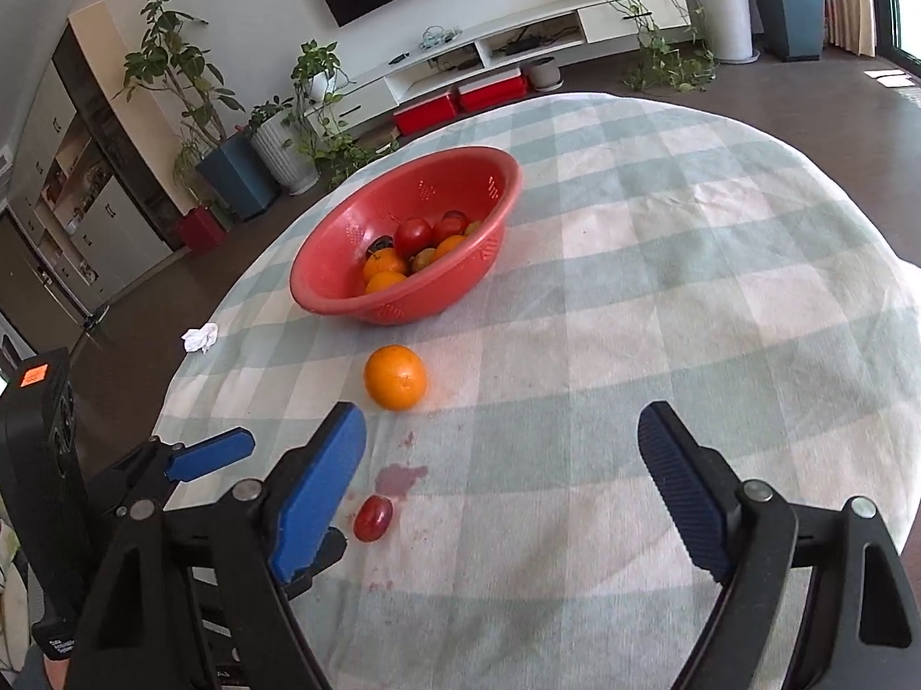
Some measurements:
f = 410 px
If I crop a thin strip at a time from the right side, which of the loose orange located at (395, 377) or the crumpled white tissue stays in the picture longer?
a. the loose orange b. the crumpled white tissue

b.

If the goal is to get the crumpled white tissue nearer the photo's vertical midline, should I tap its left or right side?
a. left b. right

a.

